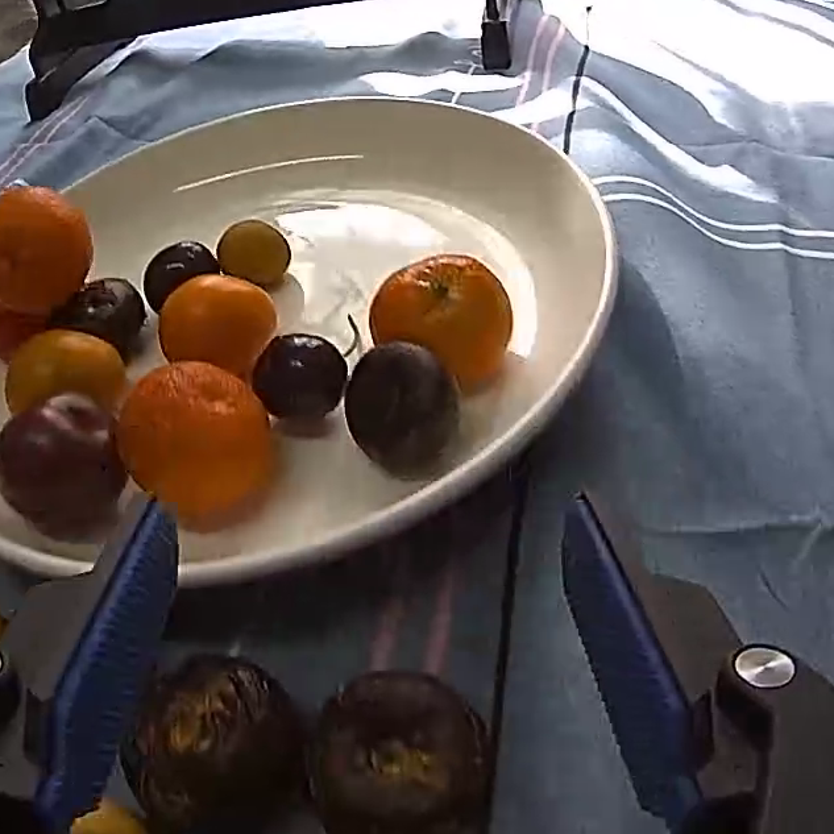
Is the mandarin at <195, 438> wider than what fits between fingers that open to 90 millimeters?
Answer: no
Seen from the wrist camera, is moving the mandarin toward the white plate at <370, 187> a move to the right or to the left?
Answer: right
Hey, can you tell me whether the white plate at <370, 187> is closer to the camera or farther from it than the mandarin?
Answer: farther
If someone slid the white plate at <370, 187> over to the mandarin, would it travel up or down in the frame?
Answer: down
